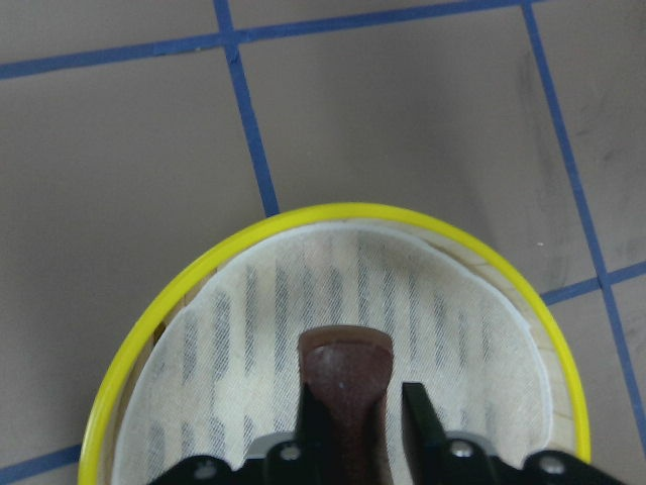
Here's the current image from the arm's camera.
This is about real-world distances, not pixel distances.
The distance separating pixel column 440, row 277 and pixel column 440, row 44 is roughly 205 millimetres.
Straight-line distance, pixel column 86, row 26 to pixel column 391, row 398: 295 millimetres.
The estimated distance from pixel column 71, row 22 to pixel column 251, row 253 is 212 millimetres.
